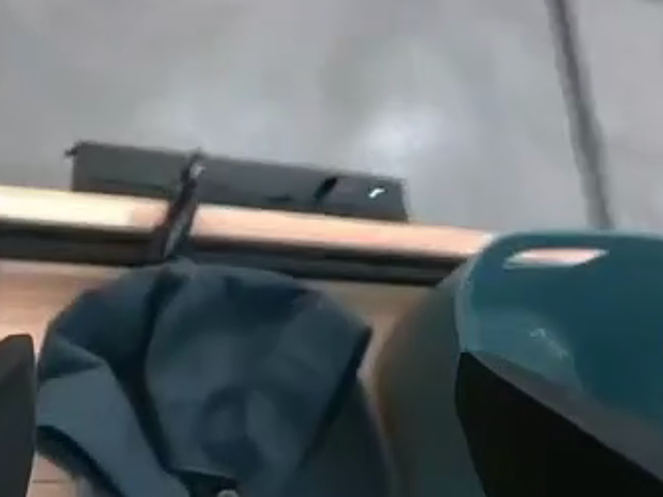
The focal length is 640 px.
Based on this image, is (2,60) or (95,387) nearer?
(95,387)

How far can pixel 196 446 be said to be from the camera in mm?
343

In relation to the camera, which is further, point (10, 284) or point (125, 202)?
point (125, 202)

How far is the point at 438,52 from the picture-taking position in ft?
5.89

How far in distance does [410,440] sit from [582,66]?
186.8cm

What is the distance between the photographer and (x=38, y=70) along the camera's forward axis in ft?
4.25

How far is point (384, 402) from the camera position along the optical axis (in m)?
0.41

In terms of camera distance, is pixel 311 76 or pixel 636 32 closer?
pixel 311 76

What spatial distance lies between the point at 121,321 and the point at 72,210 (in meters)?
0.09

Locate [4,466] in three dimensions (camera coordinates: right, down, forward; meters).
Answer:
(-0.043, 0.029, 0.078)

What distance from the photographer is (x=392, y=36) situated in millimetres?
1748

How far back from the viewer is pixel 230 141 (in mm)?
1435

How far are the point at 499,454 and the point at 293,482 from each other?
11.57 inches

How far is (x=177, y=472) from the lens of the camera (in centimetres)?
33.6

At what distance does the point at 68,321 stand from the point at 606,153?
1857 mm

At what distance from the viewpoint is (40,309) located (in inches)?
13.86

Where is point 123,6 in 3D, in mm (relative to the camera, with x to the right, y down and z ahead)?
(-478, -556, 1435)

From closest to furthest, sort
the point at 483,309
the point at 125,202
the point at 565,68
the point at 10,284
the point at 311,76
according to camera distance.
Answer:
the point at 10,284
the point at 125,202
the point at 483,309
the point at 311,76
the point at 565,68

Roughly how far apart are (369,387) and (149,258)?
163 mm

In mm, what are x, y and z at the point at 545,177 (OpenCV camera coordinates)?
(551, -186, 1795)

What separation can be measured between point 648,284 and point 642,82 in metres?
1.88

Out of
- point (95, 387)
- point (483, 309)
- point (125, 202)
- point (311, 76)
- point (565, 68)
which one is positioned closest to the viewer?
point (95, 387)

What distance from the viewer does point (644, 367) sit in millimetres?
462
